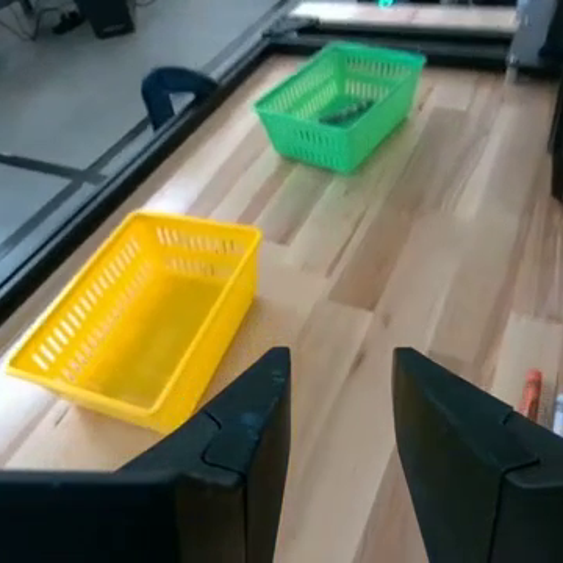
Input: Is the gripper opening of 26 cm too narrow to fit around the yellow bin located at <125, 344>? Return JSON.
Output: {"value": false}
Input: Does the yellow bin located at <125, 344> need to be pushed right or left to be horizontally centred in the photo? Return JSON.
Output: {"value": "right"}
